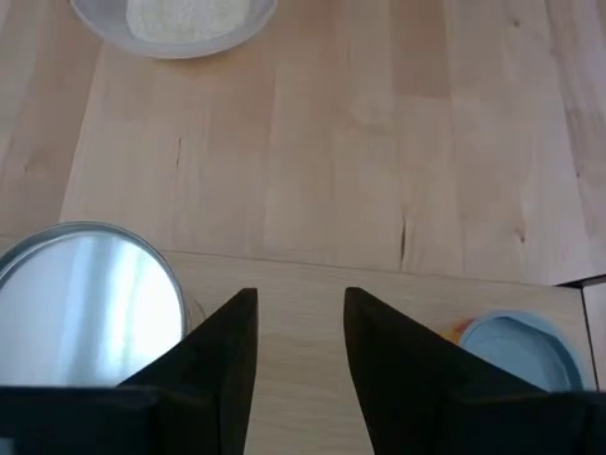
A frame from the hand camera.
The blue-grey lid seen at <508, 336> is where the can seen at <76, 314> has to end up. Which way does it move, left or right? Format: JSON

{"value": "right"}

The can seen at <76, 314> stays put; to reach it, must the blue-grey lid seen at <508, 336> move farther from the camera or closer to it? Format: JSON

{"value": "closer"}

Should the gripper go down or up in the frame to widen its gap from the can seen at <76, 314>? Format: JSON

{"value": "up"}

